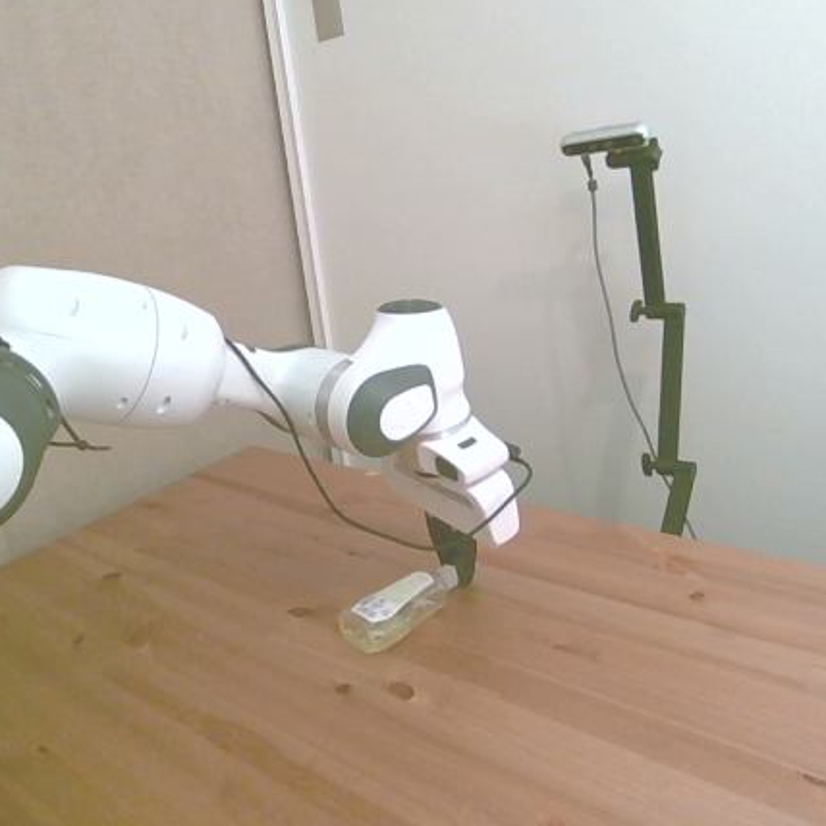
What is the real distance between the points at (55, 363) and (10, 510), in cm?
10.3
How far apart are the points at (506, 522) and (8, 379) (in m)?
0.51
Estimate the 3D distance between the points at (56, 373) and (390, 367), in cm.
31.7
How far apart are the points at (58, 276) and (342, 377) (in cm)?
28.6
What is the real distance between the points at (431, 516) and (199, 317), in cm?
42.7
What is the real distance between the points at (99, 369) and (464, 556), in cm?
49.9
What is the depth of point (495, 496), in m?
0.77
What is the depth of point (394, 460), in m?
0.90
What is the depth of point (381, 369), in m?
0.71
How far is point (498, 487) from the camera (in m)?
0.77
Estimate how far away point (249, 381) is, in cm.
74.1
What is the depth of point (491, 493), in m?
0.76
